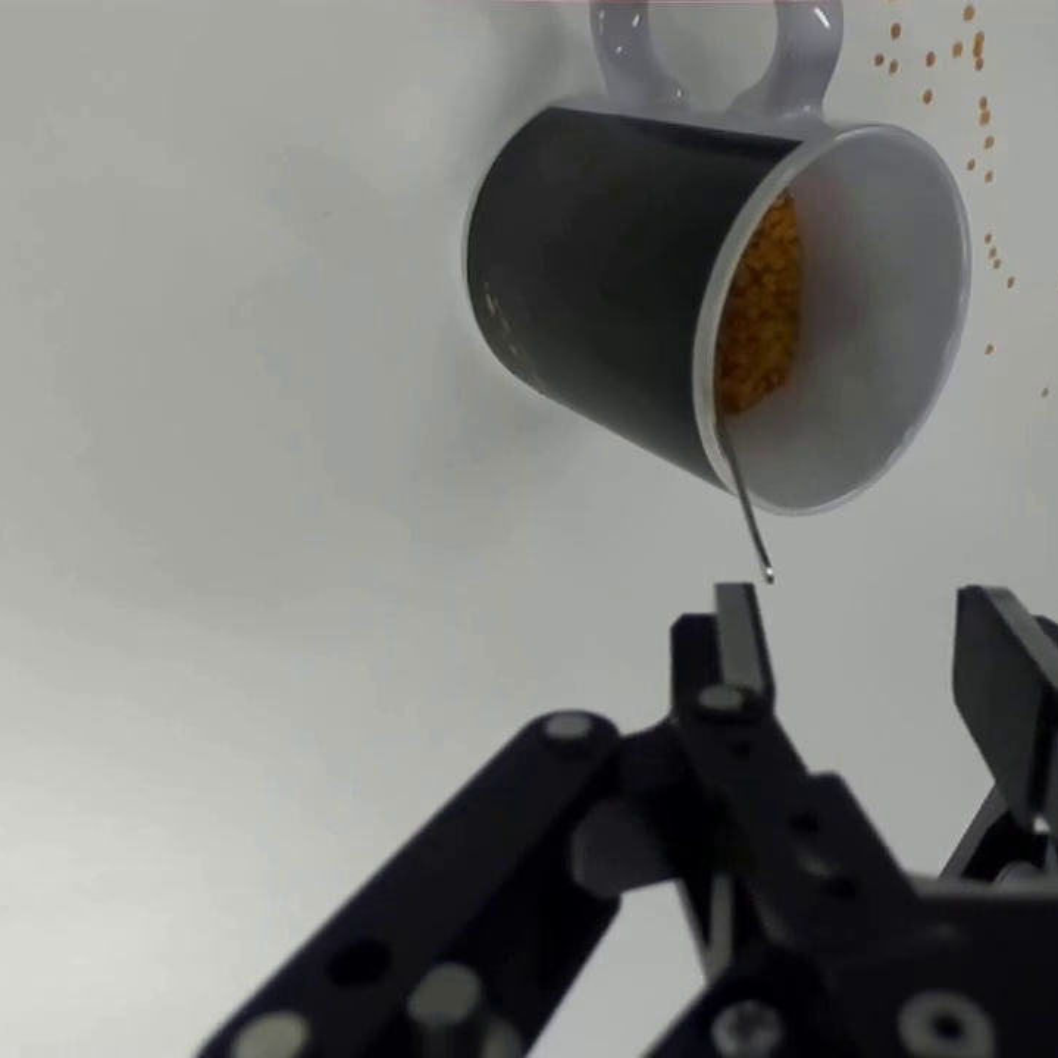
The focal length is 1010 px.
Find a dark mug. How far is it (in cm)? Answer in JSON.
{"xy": [629, 188], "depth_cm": 22.3}
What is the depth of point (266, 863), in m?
0.303
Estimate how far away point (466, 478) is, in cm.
29.6
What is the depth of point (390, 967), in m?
0.086
